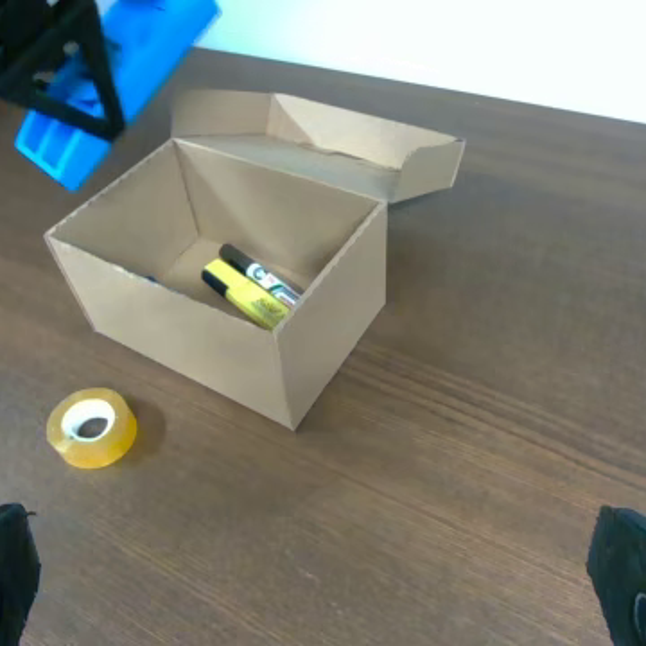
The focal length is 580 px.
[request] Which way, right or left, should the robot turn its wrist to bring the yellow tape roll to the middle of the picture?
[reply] left
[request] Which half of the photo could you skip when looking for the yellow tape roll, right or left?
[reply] right
